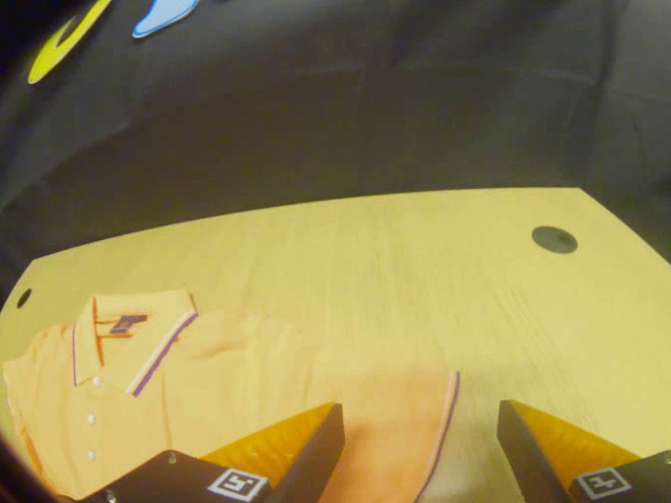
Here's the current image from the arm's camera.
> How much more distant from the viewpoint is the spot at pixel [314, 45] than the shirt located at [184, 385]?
about 101mm
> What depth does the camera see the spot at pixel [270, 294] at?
about 259mm
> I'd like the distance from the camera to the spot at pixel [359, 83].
about 324mm
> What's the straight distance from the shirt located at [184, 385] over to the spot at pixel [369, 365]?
about 138mm
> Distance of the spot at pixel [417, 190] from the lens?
about 405mm
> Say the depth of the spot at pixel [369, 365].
about 184mm
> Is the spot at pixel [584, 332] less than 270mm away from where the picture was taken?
yes
